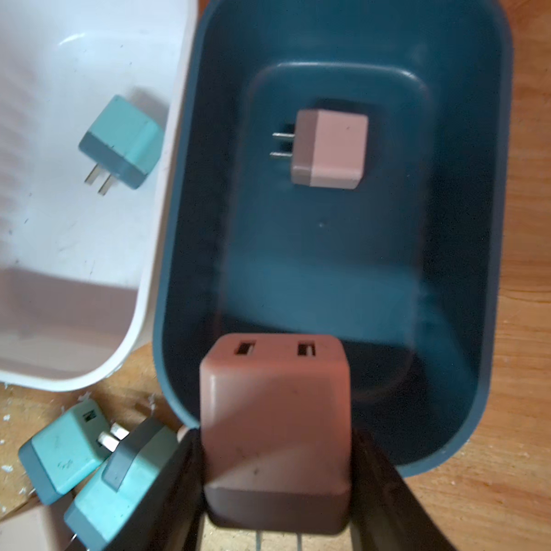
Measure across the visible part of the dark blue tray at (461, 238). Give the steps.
Real size ≈ 16.5 cm
Edges: (170, 213), (501, 243)
Size in the image = √((501 − 170)² + (243 − 213)²) = 332 px
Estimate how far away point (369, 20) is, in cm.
19.4
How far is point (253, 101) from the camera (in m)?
0.228
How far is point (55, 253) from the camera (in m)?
0.238
